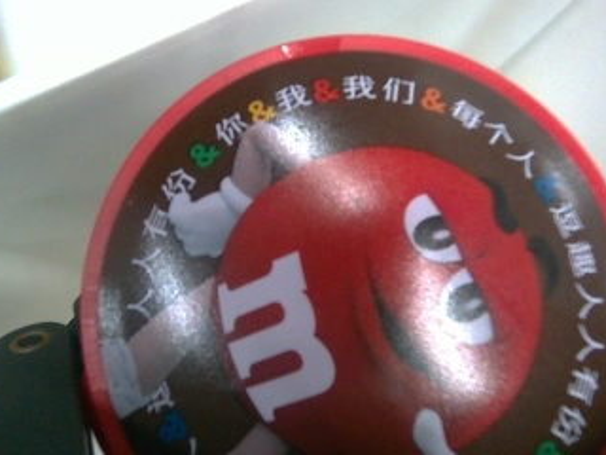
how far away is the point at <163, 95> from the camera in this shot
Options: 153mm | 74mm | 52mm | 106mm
74mm
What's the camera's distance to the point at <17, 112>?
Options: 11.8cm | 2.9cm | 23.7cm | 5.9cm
5.9cm
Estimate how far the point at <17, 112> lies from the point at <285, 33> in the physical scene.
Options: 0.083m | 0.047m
0.047m
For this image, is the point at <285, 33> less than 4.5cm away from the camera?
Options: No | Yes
No
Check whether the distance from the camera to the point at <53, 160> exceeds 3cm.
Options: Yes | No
Yes
